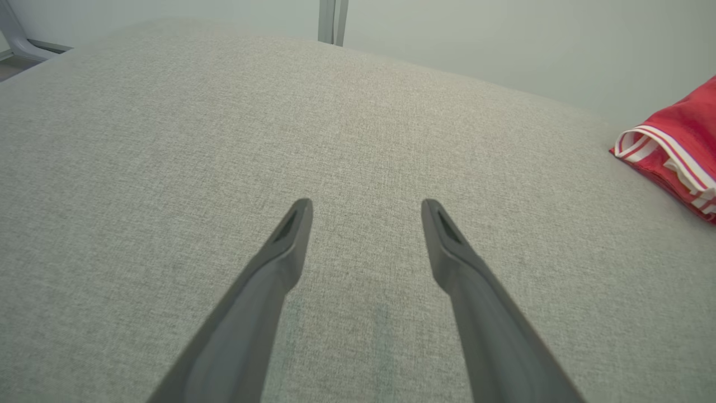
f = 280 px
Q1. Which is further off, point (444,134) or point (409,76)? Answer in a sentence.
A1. Between point (444,134) and point (409,76), the more distant from the lens is point (409,76).

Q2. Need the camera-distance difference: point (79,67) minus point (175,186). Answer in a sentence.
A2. Compared with point (175,186), point (79,67) is farther from the lens by 7.1 cm.

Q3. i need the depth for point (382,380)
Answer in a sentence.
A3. The range from the camera to point (382,380) is 13.6 cm.

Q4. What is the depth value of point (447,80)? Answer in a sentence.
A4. Along the camera's viewing axis, point (447,80) is 35.5 cm out.

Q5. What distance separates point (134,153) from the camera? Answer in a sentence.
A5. Relative to the camera, point (134,153) sits at a depth of 18.7 cm.

